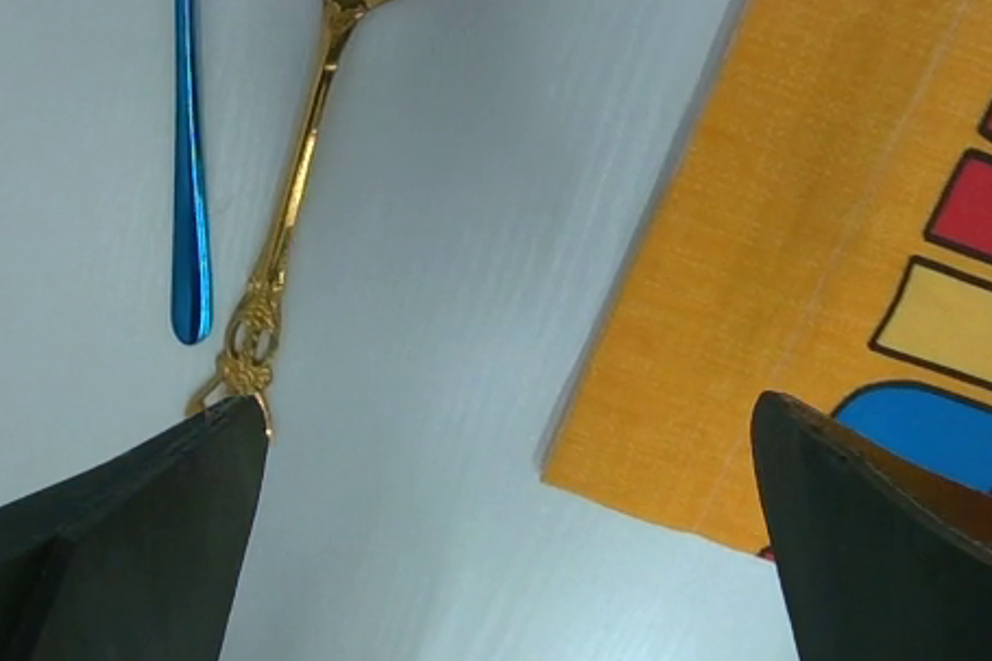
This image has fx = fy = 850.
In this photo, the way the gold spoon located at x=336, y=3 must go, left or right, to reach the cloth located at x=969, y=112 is right.
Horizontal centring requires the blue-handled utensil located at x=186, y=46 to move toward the right.
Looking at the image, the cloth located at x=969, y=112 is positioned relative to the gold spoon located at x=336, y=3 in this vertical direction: down.
